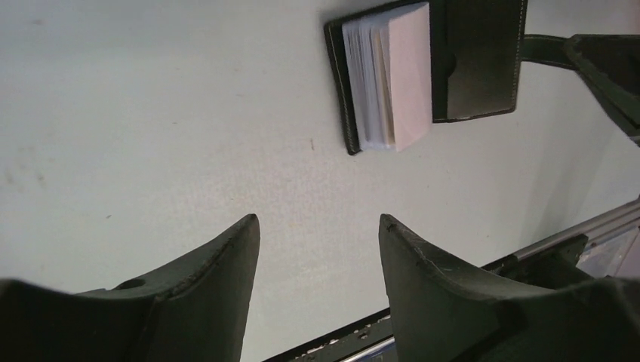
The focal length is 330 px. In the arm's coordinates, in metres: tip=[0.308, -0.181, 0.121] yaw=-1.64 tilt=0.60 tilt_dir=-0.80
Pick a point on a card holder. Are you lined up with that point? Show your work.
Card holder: pixel (476, 29)
Spot straight below the gripper: (257, 147)
Error right in the image ≈ 0.159 m
Error up in the image ≈ 0.079 m
Image right, in the arm's axes = (cos(yaw), sin(yaw)) = (cos(-1.64), sin(-1.64)) = (-0.069, -0.998)
Image up, in the arm's axes = (-sin(yaw), cos(yaw)) = (0.998, -0.069)
Move = error right · image right + error up · image up = 0.159 · (-0.069, -0.998) + 0.079 · (0.998, -0.069) = (0.068, -0.164) m
New position = tip + move = (0.308, -0.181) + (0.068, -0.164) = (0.376, -0.345) m
Distance to move = √(0.068² + (-0.164)²) = 0.178 m
Lined up (within 0.02 m)? 0.178 ≥ 0.02, so no
